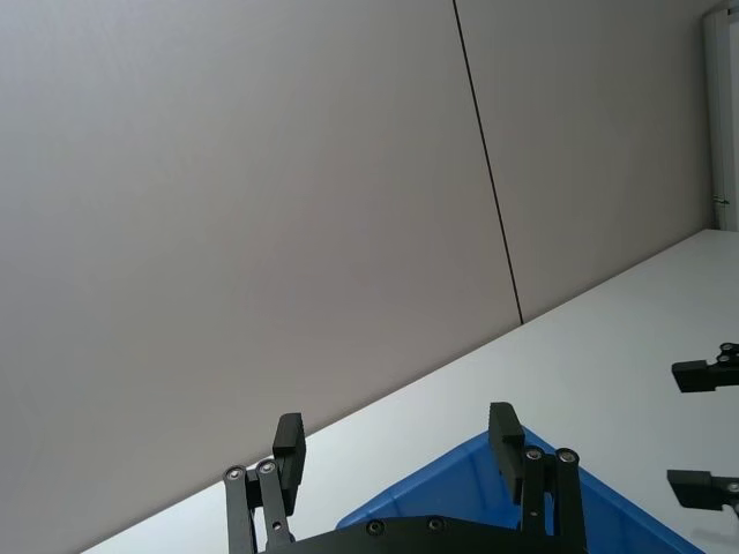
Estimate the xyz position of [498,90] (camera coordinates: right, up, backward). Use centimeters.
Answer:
(17.1, 24.2, -61.1)

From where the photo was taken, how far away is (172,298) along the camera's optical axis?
19.71 inches

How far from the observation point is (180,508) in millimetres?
520

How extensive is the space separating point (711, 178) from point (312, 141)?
707mm

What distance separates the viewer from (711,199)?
79.6 centimetres

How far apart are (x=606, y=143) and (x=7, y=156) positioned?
2.485 feet

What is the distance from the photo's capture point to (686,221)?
0.789 metres

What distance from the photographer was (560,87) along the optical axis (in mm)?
644

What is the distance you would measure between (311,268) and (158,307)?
176mm

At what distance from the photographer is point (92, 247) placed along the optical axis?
463mm

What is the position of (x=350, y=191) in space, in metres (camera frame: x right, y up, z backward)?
(-0.026, 0.097, -0.558)

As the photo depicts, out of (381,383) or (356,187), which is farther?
(381,383)

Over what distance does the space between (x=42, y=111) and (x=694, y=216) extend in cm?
95.6

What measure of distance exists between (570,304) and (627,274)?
12.4 centimetres

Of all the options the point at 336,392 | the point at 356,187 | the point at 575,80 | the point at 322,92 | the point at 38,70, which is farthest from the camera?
the point at 575,80

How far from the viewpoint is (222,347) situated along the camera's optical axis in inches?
20.90

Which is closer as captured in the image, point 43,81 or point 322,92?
point 43,81

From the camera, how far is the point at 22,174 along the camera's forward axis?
43.0 centimetres

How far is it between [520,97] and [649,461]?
467 mm

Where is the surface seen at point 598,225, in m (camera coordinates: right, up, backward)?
(0.361, 0.070, -0.719)

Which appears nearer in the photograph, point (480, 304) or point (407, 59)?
point (407, 59)

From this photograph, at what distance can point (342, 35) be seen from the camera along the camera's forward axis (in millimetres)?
523

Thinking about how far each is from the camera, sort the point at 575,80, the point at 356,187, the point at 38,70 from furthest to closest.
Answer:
the point at 575,80 > the point at 356,187 > the point at 38,70
